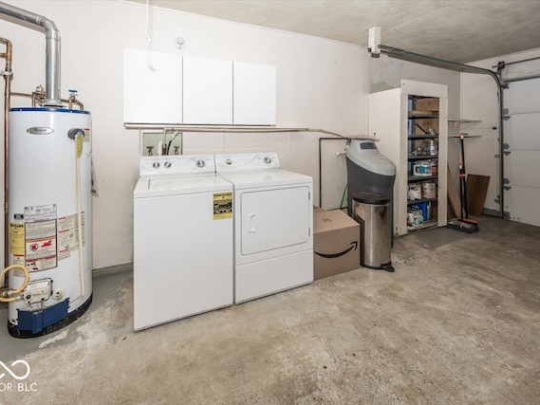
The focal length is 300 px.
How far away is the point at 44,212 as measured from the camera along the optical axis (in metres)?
1.86

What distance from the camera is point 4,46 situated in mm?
2237

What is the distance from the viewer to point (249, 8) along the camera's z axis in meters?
2.78

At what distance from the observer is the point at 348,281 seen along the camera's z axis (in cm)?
265

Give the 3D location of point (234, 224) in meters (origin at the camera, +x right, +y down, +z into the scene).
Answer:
(-0.26, 0.16, 2.20)

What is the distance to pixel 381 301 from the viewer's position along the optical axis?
2309 millimetres

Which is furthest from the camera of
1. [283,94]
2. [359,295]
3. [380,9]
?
[283,94]

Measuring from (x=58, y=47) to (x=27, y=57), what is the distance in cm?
40

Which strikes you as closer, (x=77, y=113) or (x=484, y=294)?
(x=77, y=113)

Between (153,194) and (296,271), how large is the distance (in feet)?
4.31

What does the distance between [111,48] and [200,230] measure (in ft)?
6.10

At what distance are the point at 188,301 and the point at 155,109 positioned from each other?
1.75 meters

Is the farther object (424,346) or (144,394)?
(424,346)

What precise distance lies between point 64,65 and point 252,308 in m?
2.51

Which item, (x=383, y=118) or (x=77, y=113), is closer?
(x=77, y=113)

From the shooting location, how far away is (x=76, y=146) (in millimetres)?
1952

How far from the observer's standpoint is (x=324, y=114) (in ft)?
12.2

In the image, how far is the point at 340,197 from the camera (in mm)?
3978

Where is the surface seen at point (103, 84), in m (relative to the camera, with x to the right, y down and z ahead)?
(-1.45, -1.03, 2.57)

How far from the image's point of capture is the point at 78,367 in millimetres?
1620

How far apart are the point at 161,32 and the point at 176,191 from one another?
5.73 feet

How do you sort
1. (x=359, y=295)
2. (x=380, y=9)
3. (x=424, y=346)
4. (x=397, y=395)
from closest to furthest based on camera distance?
(x=397, y=395) < (x=424, y=346) < (x=359, y=295) < (x=380, y=9)

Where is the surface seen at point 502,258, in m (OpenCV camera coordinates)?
(2.44, 0.59, 3.14)
